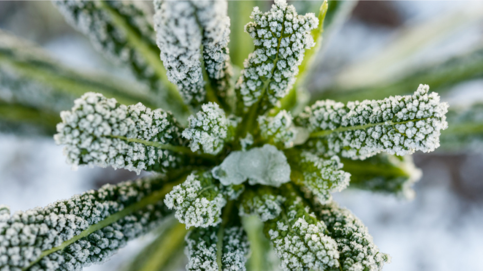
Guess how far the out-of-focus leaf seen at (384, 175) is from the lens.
0.272 m
